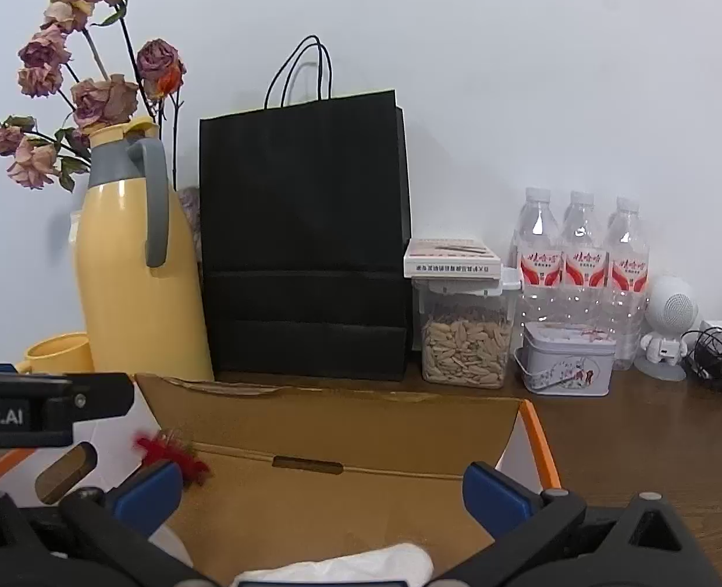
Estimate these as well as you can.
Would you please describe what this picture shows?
Two gripper arms with blue tips reach toward an open cardboard box on a brown table, with a yellow jug, dried flowers, a black bag, a container, a tin and plastic bottles behind it against a pale wall.
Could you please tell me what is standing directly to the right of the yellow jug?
It is a black paper bag with handles.
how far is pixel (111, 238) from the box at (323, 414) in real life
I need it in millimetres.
271
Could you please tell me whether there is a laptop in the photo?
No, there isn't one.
